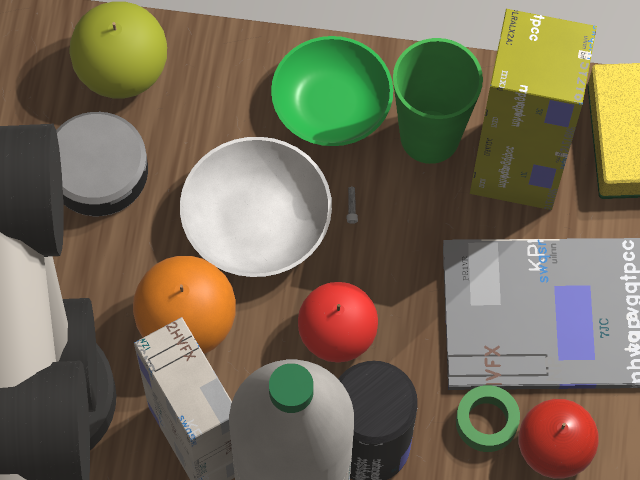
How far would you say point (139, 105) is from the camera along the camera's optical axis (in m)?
1.831

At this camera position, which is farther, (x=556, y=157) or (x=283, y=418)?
(x=556, y=157)

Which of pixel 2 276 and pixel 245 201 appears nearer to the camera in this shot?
pixel 2 276

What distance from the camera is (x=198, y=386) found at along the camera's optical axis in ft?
5.143

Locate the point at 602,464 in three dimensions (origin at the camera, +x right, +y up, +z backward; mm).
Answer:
(229, -182, -1716)

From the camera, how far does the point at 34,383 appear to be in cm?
136.5

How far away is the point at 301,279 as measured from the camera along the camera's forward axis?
1773mm

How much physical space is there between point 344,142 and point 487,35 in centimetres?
96.6

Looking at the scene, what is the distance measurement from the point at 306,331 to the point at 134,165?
0.209 metres

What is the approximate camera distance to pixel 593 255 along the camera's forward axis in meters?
1.772

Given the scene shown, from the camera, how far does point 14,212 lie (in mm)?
1366

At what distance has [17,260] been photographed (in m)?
1.376

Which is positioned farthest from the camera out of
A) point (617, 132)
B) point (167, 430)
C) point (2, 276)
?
point (617, 132)

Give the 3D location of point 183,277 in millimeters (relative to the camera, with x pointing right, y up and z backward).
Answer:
(-109, -30, -1692)

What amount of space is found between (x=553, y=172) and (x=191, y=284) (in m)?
0.309

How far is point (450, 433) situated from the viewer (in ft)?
5.657

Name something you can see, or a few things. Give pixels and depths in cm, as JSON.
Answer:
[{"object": "bowl", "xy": [332, 91], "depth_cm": 183.3}, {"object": "bolt", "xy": [352, 215], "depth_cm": 178.5}]

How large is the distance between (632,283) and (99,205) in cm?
44.9
